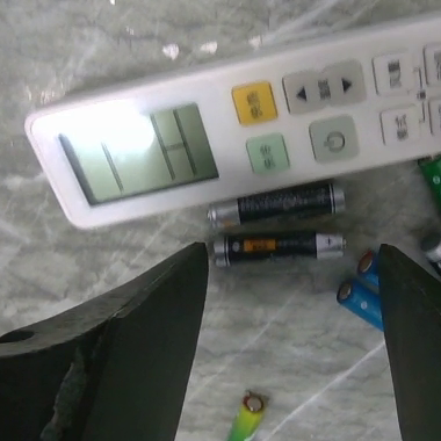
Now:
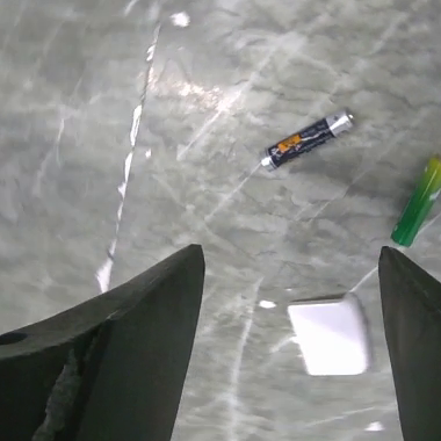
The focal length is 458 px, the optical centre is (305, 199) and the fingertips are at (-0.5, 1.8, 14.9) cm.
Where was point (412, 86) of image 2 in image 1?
[212, 339]
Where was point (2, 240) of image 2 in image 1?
out of view
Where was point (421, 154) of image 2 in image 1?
[235, 393]
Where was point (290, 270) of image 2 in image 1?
out of view
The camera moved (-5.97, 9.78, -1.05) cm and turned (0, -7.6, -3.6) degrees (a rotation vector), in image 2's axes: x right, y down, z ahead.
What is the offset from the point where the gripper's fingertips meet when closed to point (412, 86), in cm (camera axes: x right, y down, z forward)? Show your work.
Match in image 1: (212, 339)
Lens distortion: small
Without the rotation = (212, 339) rotated by (0, 7.6, 3.6) degrees = (266, 332)
Shift in y = 332 - 86 = 246 px
Pixels from centre = 332 - 199 = 133 px
Depth = (focal length * move down - pixels from centre * move ahead) / shift = (458 * 9.78 - 133 * (-1.05)) / 246 = (4479.24 - (-139.65)) / 246 = 4618.89 / 246 = 18.8 cm
Right of the camera = (x - centre x) * depth / focal length = (412 - 305) * 18.8 / 458 = 4.4 cm
Down from the camera = (y - centre y) * depth / focal length = (86 - 199) * 18.8 / 458 = -4.6 cm
From the fingertips = (right, down, depth) - fingertips = (4.4, -4.6, 18.8) - (-0.5, 1.8, 14.9) = (4.9, -6.4, 3.9) cm
Is that point where the fingertips would close? no
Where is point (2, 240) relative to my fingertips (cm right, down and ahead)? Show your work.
Match in image 1: out of view, so can't triangulate
Depth by eye ~ 23.8 cm
Right of the camera ~ -15.9 cm
Down from the camera ~ 2.2 cm
From the fingertips = (right, down, depth) - fingertips = (-15.9, 2.2, 23.8) - (-0.5, 1.8, 14.9) = (-15.4, 0.4, 8.9) cm
Is that point where the fingertips would close? no
